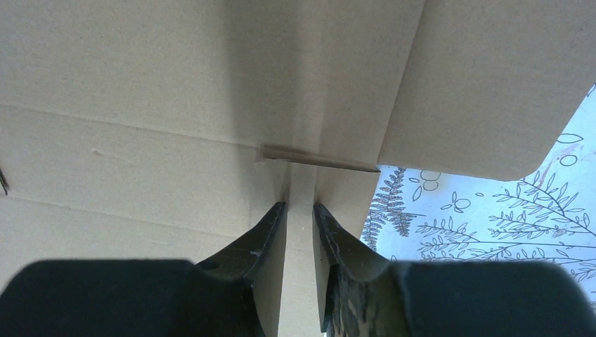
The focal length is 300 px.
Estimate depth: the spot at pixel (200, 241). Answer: 174 mm.
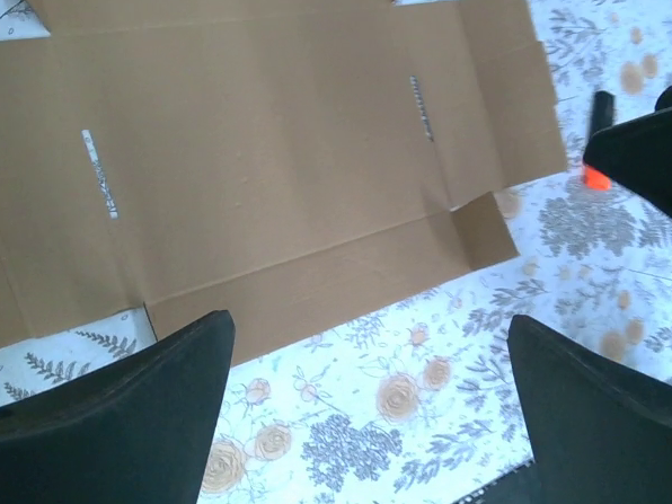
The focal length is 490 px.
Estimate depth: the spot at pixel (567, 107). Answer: 485 mm.
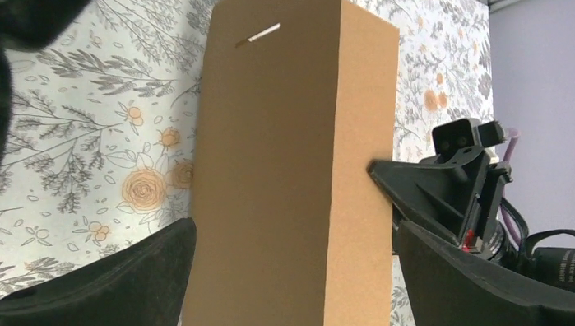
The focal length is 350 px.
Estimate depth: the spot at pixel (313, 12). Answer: 237 mm.
